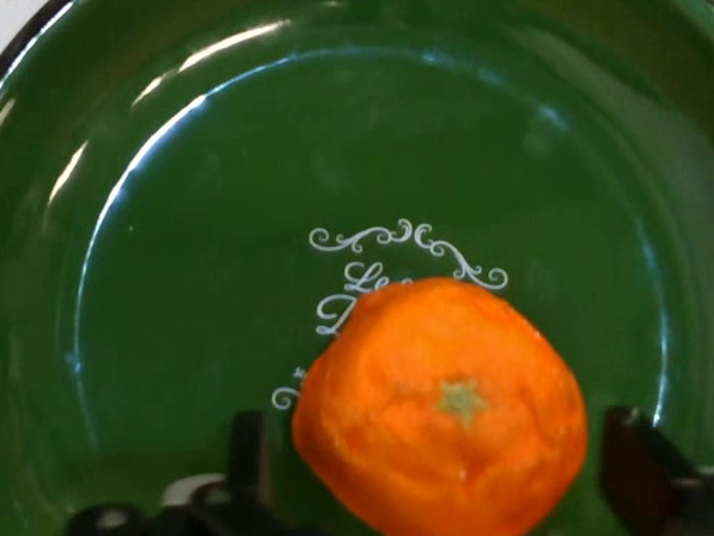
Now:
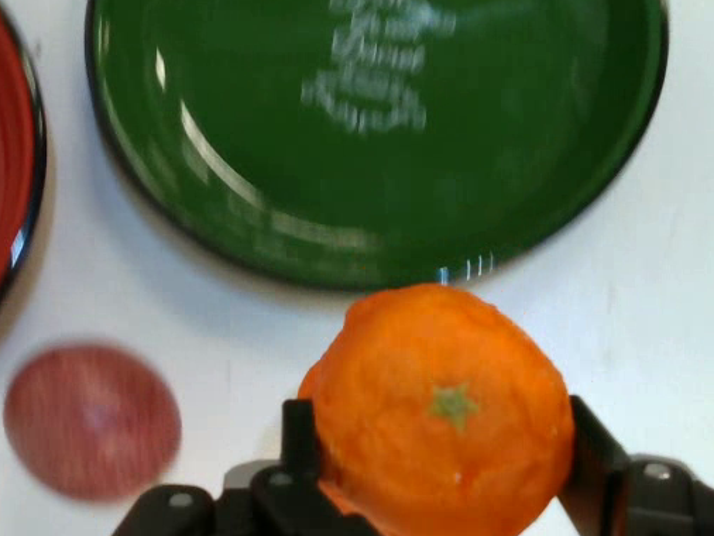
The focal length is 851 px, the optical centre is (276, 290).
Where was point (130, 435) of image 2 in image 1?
out of view
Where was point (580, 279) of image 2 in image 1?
out of view
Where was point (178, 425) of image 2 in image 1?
out of view
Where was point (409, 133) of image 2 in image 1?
hidden
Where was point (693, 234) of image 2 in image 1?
out of view
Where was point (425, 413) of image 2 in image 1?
moved
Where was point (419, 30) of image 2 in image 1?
hidden
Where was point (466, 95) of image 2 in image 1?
hidden
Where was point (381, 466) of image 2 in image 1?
moved
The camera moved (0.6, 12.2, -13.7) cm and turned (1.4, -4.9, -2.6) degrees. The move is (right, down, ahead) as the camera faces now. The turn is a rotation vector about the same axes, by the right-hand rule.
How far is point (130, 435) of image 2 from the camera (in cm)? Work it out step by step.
Same point in image 1: out of view, so can't triangulate
Depth by eye ≈ 29.8 cm
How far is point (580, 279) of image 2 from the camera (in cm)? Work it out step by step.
Same point in image 1: out of view, so can't triangulate
Depth by eye ≈ 34.1 cm
